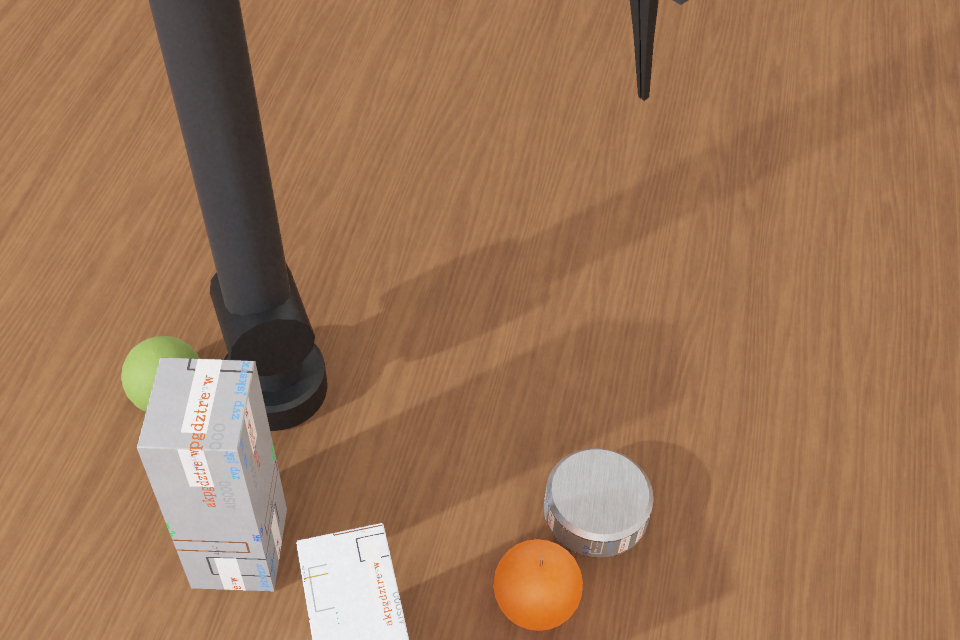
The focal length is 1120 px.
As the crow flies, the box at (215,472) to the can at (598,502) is 307 mm.
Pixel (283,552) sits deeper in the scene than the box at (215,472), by 155 mm.
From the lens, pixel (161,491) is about 748 mm away.
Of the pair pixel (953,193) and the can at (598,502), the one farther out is pixel (953,193).
